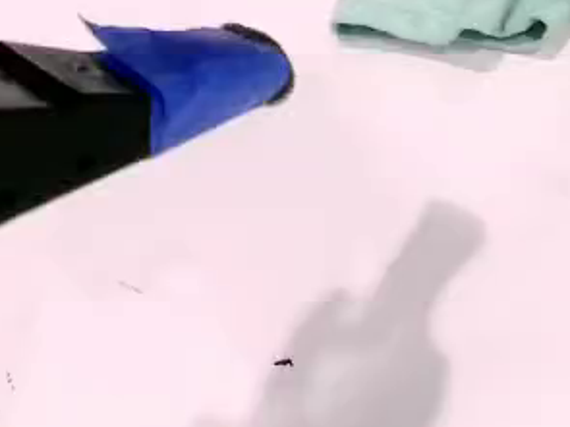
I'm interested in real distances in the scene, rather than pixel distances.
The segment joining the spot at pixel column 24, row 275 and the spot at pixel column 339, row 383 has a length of one hundred twenty-one millimetres.
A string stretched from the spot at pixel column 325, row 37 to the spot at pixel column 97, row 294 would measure one hundred one millimetres.
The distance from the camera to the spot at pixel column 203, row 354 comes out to two hundred thirteen millimetres.
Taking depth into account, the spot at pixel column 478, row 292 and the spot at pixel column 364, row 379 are thirty-three millimetres apart.
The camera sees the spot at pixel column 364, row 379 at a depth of one hundred eighty-three millimetres.
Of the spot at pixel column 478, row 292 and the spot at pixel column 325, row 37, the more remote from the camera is the spot at pixel column 325, row 37.
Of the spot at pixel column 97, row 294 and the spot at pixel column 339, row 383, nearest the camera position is the spot at pixel column 339, row 383.
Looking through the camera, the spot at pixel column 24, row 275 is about two hundred sixty-six millimetres away.
